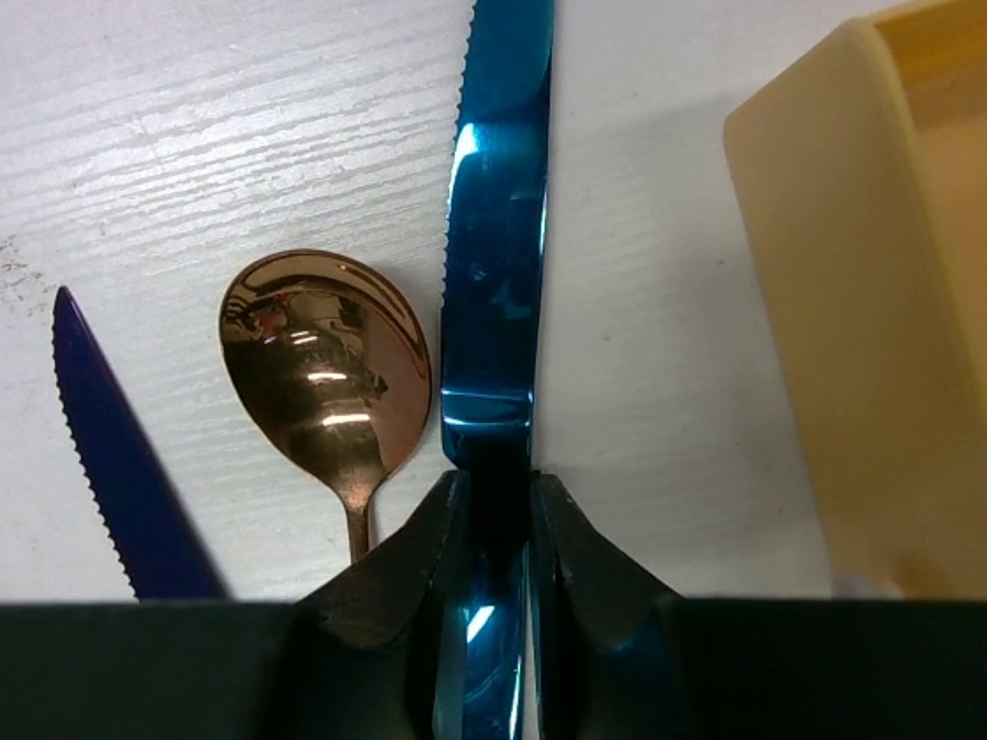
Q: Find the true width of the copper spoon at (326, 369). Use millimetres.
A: 34 mm.
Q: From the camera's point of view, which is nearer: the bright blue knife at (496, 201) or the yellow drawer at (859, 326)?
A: The yellow drawer.
